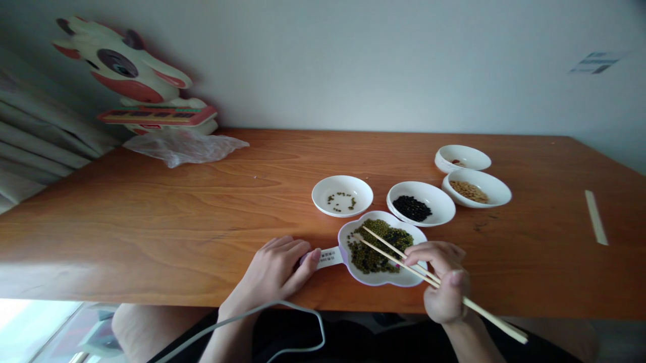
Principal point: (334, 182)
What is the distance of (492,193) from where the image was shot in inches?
12.92

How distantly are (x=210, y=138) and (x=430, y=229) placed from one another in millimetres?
627

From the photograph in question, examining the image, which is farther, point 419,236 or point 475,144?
point 475,144

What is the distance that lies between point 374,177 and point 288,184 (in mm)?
218

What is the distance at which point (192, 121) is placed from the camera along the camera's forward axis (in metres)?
0.42

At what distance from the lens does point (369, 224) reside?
1.001 feet

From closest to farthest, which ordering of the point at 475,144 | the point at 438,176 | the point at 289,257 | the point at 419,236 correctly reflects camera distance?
1. the point at 289,257
2. the point at 419,236
3. the point at 438,176
4. the point at 475,144

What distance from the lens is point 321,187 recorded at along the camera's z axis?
1.044ft

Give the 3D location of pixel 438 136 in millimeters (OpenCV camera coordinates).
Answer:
(359, -212, 544)

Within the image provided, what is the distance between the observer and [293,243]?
0.818 ft

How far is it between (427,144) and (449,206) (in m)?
0.32

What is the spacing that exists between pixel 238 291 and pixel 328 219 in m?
0.19

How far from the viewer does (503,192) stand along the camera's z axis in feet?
1.02

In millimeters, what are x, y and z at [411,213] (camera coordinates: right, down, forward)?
(154, 85, 317)

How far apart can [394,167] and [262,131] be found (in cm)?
49.2

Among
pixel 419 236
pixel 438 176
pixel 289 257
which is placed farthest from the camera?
pixel 438 176

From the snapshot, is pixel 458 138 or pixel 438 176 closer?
pixel 438 176

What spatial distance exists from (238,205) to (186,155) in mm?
258

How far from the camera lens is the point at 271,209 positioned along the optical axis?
0.34 meters

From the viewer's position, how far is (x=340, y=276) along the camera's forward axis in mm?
252

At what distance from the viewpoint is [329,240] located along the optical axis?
0.30 metres

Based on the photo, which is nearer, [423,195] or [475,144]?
[423,195]

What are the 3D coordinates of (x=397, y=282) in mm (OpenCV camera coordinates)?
(86, 185, 218)
